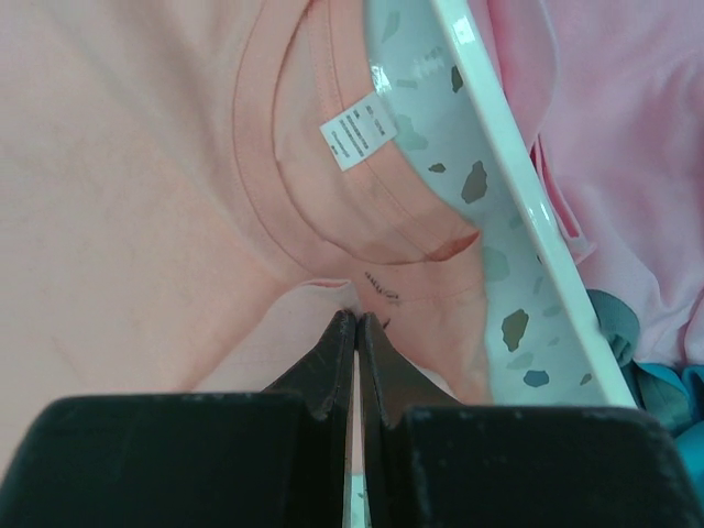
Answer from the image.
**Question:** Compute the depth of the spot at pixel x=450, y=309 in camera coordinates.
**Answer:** About 24 centimetres

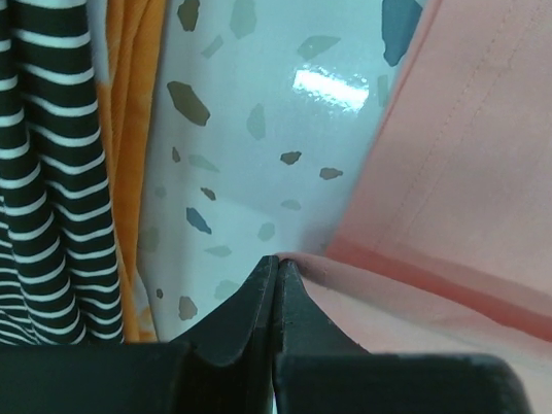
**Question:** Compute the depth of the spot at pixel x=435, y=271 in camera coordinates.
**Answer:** About 15 centimetres

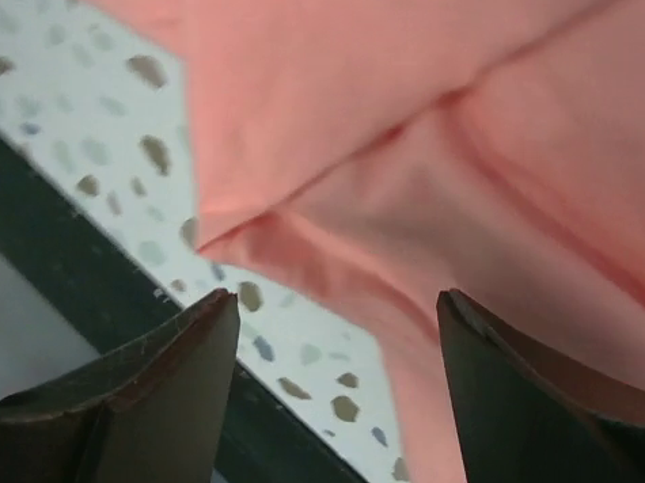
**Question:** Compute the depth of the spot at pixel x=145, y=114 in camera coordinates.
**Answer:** About 23 centimetres

